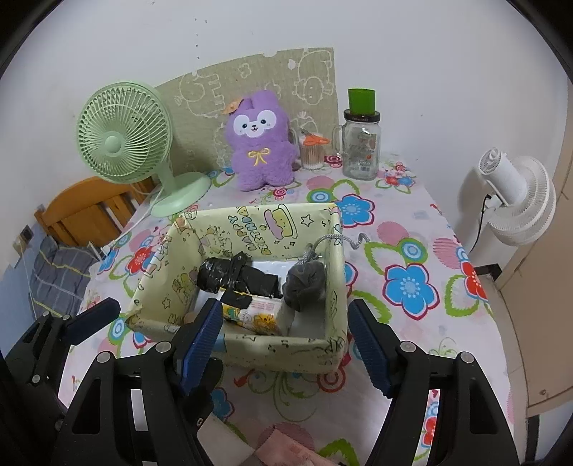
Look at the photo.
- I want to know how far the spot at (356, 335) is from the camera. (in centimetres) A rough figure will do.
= 10
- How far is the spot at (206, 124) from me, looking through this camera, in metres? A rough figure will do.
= 0.47
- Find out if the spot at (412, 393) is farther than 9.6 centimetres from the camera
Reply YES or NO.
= NO
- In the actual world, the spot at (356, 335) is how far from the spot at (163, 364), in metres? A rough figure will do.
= 0.09
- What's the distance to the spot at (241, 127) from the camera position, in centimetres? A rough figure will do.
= 40
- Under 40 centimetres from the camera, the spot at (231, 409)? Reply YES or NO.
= YES
